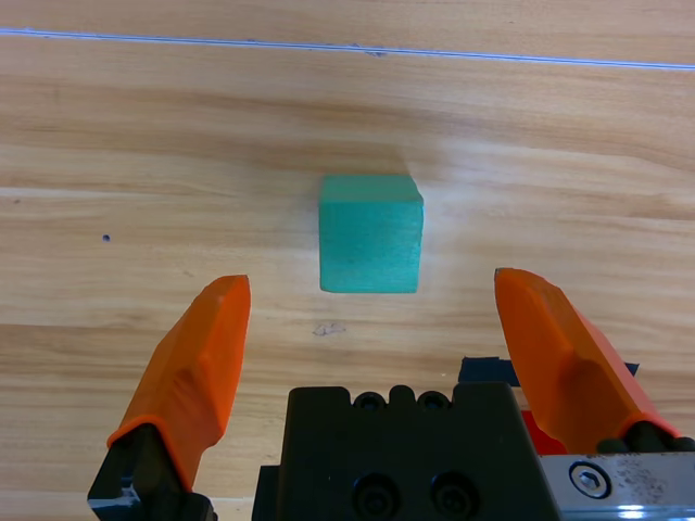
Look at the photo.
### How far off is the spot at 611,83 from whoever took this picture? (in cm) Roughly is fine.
18 centimetres

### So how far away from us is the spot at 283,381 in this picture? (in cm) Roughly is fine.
25 centimetres

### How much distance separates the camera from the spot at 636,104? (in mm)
182 millimetres

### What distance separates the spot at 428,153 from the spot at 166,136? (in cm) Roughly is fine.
12 centimetres

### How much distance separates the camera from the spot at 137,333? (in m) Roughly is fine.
0.24 metres

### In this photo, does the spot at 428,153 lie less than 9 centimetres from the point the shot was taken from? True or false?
false

